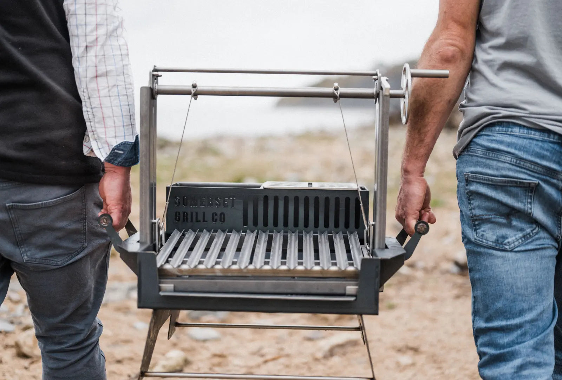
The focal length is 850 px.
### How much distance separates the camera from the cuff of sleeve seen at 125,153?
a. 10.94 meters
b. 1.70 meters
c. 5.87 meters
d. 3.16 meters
b

